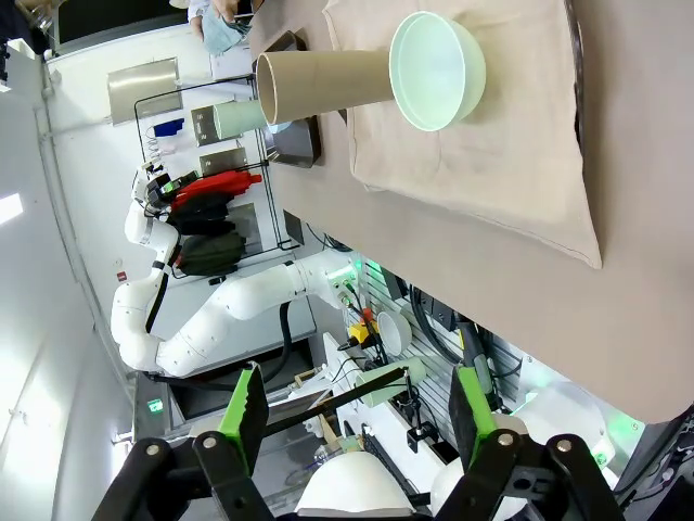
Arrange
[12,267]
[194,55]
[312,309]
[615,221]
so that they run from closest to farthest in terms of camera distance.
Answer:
[615,221]
[12,267]
[194,55]
[312,309]

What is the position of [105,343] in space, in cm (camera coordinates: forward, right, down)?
(377.6, -271.7, 84.1)

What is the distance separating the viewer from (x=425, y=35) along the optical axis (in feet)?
1.10

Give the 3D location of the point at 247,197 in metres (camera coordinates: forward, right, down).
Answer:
(4.611, -1.215, -0.865)

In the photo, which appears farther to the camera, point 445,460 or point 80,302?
point 80,302

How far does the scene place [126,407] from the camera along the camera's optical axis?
3.98 meters

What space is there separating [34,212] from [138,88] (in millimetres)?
1552

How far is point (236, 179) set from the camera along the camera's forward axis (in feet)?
14.08

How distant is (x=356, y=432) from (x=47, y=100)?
387.5 centimetres

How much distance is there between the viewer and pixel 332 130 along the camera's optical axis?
0.69 meters

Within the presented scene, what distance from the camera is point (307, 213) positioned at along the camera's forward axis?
3.175ft

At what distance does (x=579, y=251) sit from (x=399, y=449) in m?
0.97

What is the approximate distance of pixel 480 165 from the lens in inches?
14.38

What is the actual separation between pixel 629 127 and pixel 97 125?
411.6 centimetres

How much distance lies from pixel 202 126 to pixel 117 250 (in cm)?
158.9

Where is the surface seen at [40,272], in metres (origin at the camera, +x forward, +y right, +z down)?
(2.540, -2.534, 0.037)

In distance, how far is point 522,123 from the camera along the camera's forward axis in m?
0.30

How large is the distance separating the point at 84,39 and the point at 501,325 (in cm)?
410.3

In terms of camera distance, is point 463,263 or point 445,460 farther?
point 445,460

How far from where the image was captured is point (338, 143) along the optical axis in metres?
0.68

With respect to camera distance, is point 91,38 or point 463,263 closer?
point 463,263

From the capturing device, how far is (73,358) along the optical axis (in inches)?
113.69

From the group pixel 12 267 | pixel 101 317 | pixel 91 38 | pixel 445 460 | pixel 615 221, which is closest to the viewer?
pixel 615 221
